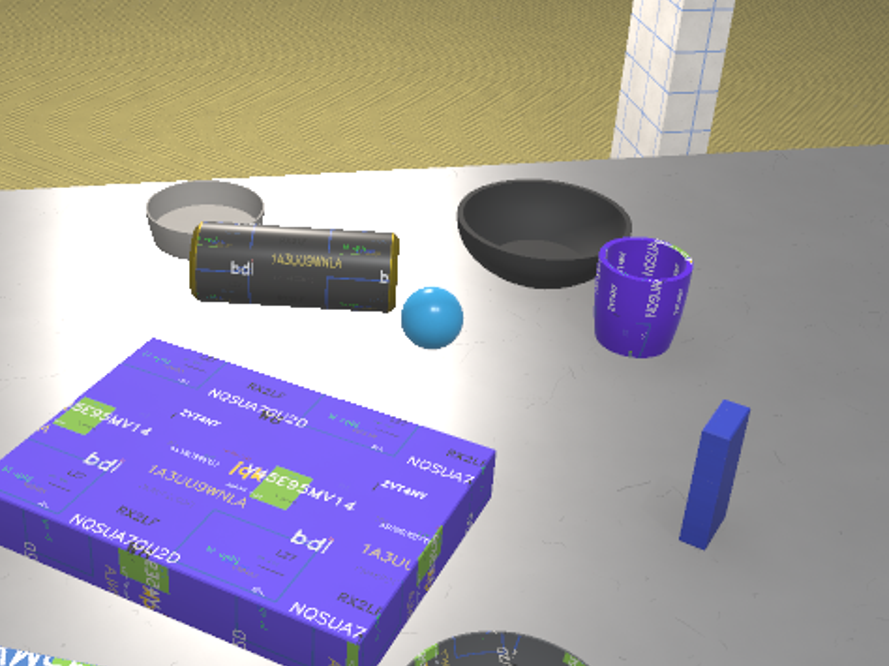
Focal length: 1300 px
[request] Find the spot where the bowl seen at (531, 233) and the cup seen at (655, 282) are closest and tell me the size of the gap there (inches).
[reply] Approx. 0.5 in
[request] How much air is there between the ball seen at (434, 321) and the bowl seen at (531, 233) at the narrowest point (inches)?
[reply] Approx. 2.1 in
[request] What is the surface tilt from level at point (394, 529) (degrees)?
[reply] Approx. 0°
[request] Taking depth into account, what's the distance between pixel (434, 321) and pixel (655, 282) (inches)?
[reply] Approx. 5.4 in
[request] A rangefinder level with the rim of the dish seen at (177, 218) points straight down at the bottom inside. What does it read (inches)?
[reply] Approx. 0.7 in
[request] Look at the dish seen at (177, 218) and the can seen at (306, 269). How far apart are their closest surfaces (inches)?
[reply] Approx. 0.6 in
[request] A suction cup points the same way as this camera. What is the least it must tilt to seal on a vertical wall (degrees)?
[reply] Approx. 32°
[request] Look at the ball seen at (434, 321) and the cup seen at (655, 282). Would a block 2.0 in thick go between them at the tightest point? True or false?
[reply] True
